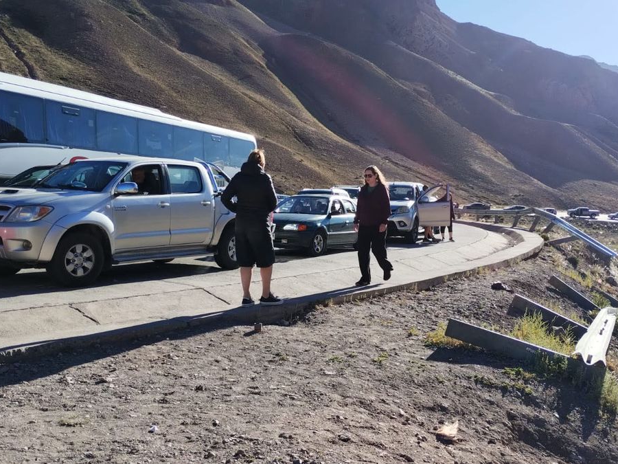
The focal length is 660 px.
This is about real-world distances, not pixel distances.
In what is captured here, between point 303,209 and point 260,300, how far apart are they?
8.24 meters

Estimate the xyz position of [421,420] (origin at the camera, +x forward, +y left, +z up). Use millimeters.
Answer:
(4997, -856, -1434)

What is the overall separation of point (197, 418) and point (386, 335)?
11.3 ft

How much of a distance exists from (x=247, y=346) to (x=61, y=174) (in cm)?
478

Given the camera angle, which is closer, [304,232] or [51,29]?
[304,232]

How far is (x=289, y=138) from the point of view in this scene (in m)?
72.1

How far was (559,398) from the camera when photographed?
5.95 meters

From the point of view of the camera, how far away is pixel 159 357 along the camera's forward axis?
5.93 meters

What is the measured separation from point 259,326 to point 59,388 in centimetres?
256

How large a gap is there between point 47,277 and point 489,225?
24059 mm

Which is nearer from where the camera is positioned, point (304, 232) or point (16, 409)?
point (16, 409)

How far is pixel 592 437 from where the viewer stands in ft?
18.3

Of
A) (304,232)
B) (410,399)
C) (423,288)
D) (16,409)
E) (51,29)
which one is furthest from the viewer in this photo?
(51,29)

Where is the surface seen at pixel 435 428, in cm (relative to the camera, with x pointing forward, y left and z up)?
(492, -95, -147)

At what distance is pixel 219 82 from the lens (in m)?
74.3

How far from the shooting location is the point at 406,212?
19.6 meters

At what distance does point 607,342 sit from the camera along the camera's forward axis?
7.83 meters

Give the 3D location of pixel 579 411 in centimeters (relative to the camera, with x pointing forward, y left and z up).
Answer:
(588, -245, -162)

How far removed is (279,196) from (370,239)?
9215 millimetres

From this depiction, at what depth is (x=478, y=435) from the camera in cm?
502

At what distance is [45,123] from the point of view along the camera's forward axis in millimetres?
16230

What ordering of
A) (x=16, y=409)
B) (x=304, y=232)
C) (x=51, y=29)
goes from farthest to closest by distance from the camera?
(x=51, y=29), (x=304, y=232), (x=16, y=409)

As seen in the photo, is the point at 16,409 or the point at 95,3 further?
the point at 95,3
